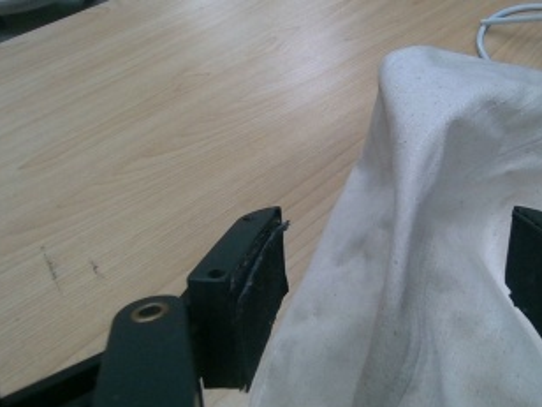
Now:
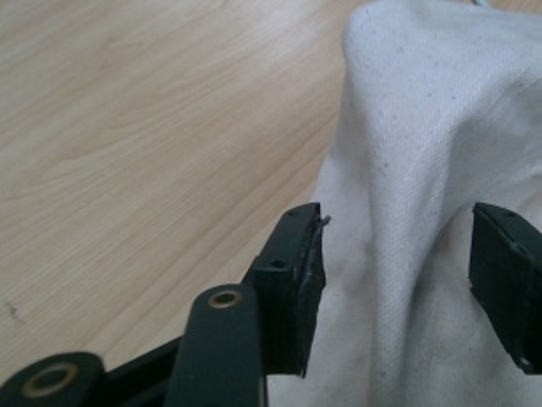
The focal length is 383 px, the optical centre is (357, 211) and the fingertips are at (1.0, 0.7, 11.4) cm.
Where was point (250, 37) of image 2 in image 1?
[297, 74]
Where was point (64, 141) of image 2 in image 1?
[143, 143]
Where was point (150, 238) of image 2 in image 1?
[207, 221]
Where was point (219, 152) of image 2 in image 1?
[266, 160]
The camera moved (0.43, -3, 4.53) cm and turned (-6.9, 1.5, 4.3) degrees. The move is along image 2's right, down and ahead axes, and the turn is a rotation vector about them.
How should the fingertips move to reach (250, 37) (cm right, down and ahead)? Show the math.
Same point in image 1: (297, 74)
Lens distortion: small
Without the rotation = (297, 74) rotated by (6.9, -1.5, -4.3) degrees = (271, 24)
Disparity in x = 271 - 250 = 21 px
Pixels from centre = 271 - 357 = -86 px
Depth = (focal length × move right - pixels from centre × move ahead) / disparity = (383 × 0.43 - (-86) × 4.53) / 21 = (164.69 - (-389.58)) / 21 = 554.27 / 21 = 26.4 cm
Right of the camera = (x - centre x) × depth / focal length = (250 - 357) × 26.4 / 383 = -7.4 cm
Down from the camera = (y - centre y) × depth / focal length = (37 - 211) × 26.4 / 383 = -12.0 cm
Offset = (right, down, depth) - fingertips = (-7.4, -12.0, 26.4) - (1.0, 0.7, 11.4) = (-8.4, -12.7, 15.0) cm
Would the fingertips close on that exact spot? no
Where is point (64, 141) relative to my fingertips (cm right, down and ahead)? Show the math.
Same point in image 1: (143, 143)
Lens distortion: small
Without the rotation = (143, 143) rotated by (6.9, -1.5, -4.3) degrees = (117, 110)
Disparity in x = 117 - 64 = 53 px
Pixels from centre = 117 - 357 = -240 px
Depth = (focal length × move right - pixels from centre × move ahead) / disparity = (383 × 0.43 - (-240) × 4.53) / 53 = (164.69 - (-1087.2)) / 53 = 1251.89 / 53 = 23.6 cm
Right of the camera ≈ -18.2 cm
Down from the camera ≈ -4.4 cm
Offset = (right, down, depth) - fingertips = (-18.2, -4.4, 23.6) - (1.0, 0.7, 11.4) = (-19.2, -5.1, 12.2) cm
Would the fingertips close on that exact spot? no
